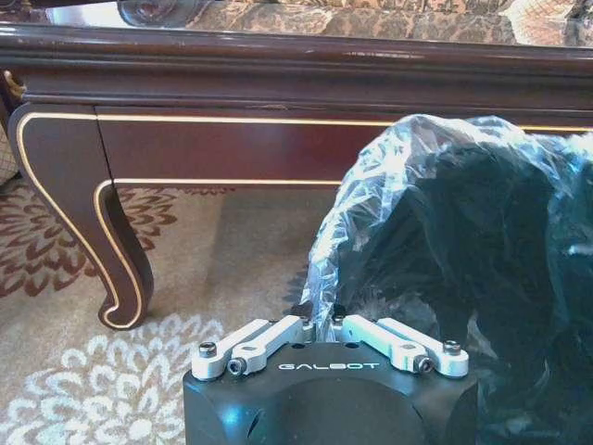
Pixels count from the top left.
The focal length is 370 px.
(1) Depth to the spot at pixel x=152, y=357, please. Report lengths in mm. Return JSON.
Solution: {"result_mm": 664}
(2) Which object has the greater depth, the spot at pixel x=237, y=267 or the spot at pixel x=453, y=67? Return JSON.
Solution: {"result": "spot at pixel x=237, y=267"}
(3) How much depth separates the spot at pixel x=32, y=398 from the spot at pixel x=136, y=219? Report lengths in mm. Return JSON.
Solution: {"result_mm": 420}
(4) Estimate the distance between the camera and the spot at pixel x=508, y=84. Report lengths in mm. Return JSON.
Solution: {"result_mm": 447}
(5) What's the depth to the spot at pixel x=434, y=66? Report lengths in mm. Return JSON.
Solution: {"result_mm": 424}
